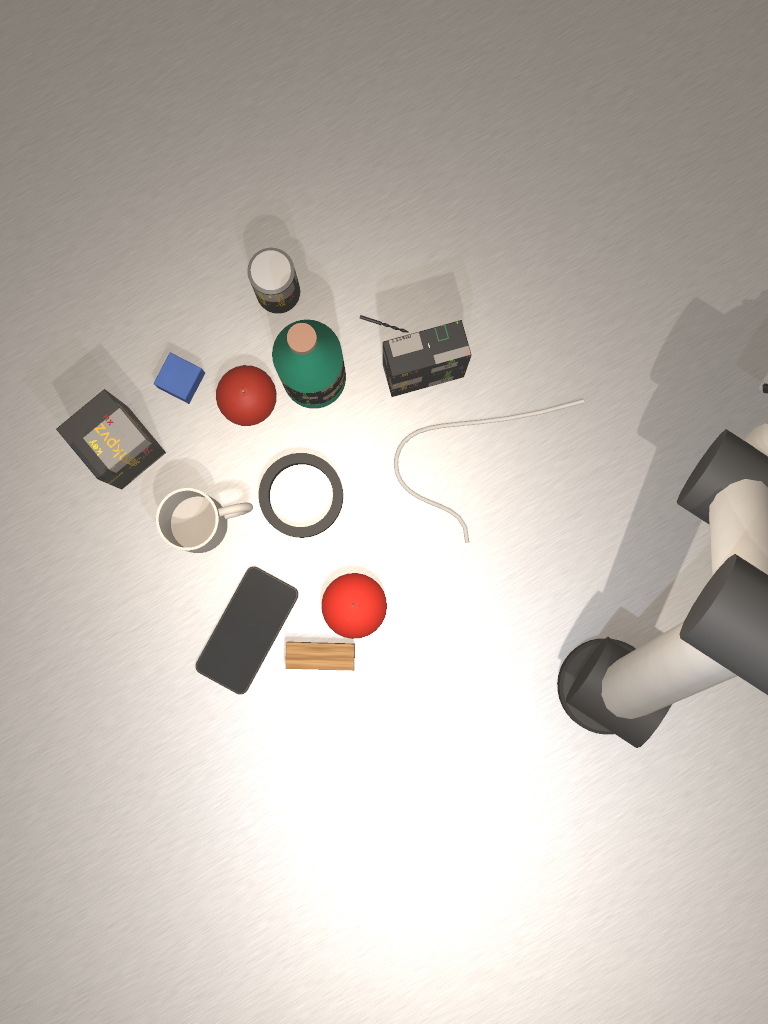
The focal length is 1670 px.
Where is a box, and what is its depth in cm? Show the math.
Pixel: (111, 440)
Edges: (84, 463), (137, 419)
Apparent size = √((137 - 84)² + (463 - 419)²) = 69 px
True size ≈ 7.7 cm
Distance = focal length · true size / apparent size = 1670 · 7.7 / 69 = 186.4 cm
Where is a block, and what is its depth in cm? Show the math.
Pixel: (179, 378)
Edges: (161, 368), (197, 387)
Apparent size = √((197 - 161)² + (387 - 368)²) = 41 px
True size ≈ 4.8 cm
Distance = focal length · true size / apparent size = 1670 · 4.8 / 41 = 195.5 cm
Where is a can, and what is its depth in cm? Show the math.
Pixel: (274, 280)
Edges: (252, 287), (295, 273)
Apparent size = √((295 - 252)² + (287 - 273)²) = 45 px
True size ≈ 5.0 cm
Distance = focal length · true size / apparent size = 1670 · 5.0 / 45 = 185.6 cm
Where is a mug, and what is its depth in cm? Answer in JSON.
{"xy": [195, 520], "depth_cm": 198.8}
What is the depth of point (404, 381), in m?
1.89
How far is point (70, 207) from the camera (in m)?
2.01
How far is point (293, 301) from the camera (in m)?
1.97
